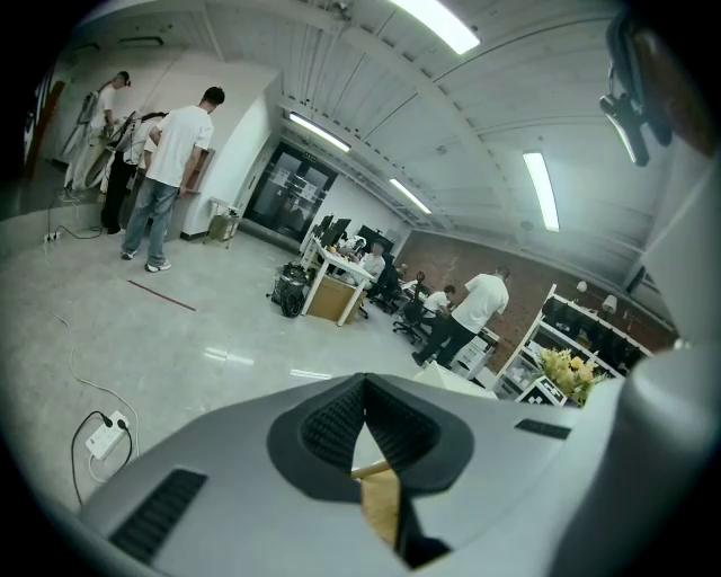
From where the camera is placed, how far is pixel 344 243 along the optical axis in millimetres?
3148

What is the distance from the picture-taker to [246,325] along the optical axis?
1.23 metres

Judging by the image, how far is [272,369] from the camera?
101.4 cm

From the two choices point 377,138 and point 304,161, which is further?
point 304,161

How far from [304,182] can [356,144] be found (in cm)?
206.3

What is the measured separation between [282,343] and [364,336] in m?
1.16

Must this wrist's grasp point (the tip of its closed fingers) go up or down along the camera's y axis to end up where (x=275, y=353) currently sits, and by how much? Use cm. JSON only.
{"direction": "down", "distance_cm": 44.7}

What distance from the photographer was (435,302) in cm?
276.4

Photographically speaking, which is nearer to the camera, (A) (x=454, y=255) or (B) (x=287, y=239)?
(A) (x=454, y=255)

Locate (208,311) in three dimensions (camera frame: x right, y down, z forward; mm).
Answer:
(-1208, 194, 1083)

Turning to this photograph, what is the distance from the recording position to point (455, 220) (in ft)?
12.60

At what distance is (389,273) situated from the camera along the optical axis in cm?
280.4

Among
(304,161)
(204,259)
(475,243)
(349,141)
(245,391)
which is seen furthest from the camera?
(304,161)

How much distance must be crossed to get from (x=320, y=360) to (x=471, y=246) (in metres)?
4.07

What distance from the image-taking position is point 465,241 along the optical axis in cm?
373.6

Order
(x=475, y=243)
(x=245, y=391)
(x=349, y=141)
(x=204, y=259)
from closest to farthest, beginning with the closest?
(x=245, y=391)
(x=204, y=259)
(x=349, y=141)
(x=475, y=243)

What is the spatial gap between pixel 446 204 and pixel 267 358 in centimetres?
429.2

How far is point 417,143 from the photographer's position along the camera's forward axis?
82.78 inches

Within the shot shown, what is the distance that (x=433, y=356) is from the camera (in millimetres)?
2549

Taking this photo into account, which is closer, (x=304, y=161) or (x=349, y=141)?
(x=349, y=141)

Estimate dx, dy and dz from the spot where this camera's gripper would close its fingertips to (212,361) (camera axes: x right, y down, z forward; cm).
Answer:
(-89.7, 39.2, 67.0)

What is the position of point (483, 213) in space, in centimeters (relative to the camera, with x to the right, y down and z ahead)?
(246.2, -147.3, 276.5)

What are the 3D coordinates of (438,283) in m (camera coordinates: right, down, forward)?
(1.973, -0.102, 4.006)

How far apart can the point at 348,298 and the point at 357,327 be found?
51.8 cm

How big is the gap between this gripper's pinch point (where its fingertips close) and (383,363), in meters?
1.91

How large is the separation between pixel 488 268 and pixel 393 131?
316.4 cm

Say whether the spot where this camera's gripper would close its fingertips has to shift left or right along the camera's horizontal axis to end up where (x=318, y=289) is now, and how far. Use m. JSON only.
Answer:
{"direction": "left", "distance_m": 0.478}
